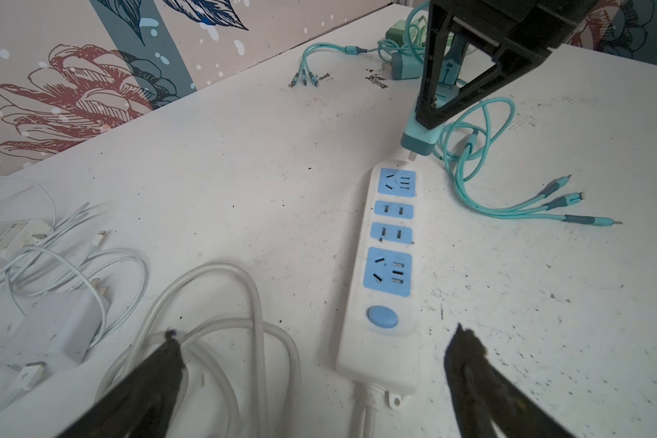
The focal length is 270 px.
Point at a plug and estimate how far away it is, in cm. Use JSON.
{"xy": [566, 200], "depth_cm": 25.9}
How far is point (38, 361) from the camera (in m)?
0.195
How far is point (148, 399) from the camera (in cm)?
7.7
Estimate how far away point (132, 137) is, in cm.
42.2
